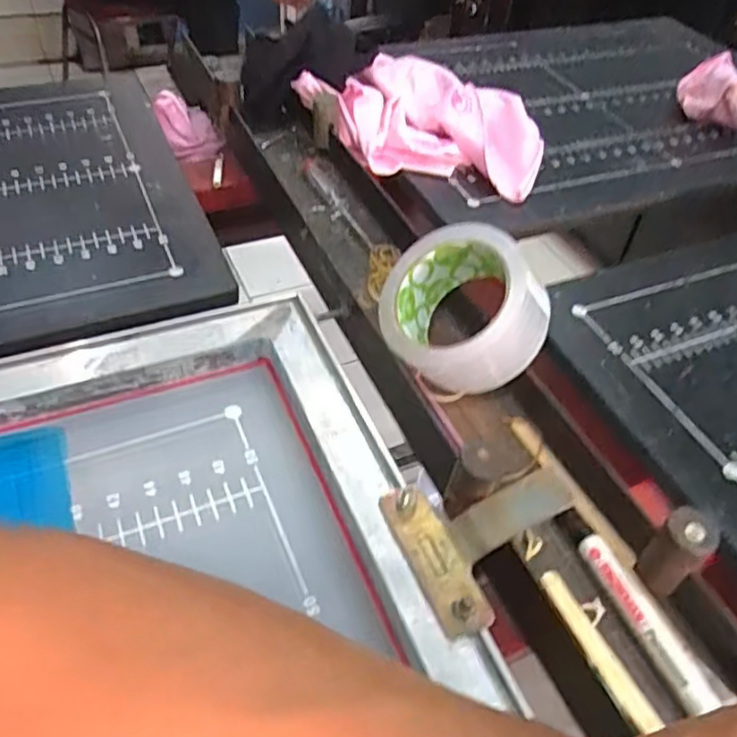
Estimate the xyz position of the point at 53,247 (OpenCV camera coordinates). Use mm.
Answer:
(-252, -97, 537)

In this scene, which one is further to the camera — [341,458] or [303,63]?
[303,63]

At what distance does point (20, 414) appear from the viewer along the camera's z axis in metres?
0.407

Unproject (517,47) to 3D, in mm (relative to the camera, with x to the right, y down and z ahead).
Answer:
(203, -438, 903)

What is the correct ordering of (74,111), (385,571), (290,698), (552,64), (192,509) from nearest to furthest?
(290,698), (385,571), (192,509), (74,111), (552,64)

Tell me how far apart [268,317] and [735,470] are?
12.47 inches

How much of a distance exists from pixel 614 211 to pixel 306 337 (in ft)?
1.159

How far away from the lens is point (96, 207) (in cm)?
58.3

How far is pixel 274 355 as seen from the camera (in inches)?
17.45

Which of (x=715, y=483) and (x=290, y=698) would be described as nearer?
(x=290, y=698)

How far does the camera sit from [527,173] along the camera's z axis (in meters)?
0.633

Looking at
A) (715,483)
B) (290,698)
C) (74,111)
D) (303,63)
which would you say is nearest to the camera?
(290,698)

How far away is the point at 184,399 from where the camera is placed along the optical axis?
0.439 m

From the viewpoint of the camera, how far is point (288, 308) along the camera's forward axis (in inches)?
18.11

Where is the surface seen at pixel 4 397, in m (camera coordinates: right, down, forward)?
(-0.214, 0.017, 0.398)

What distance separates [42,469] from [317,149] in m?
0.398

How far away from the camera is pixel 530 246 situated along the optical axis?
0.625 m

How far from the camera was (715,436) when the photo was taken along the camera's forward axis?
0.446 meters

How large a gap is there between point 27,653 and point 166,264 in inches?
14.28

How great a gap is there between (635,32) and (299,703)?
3.585ft

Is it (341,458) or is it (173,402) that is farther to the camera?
(173,402)

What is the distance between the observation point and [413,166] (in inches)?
25.90

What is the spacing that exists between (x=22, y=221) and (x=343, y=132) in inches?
11.64
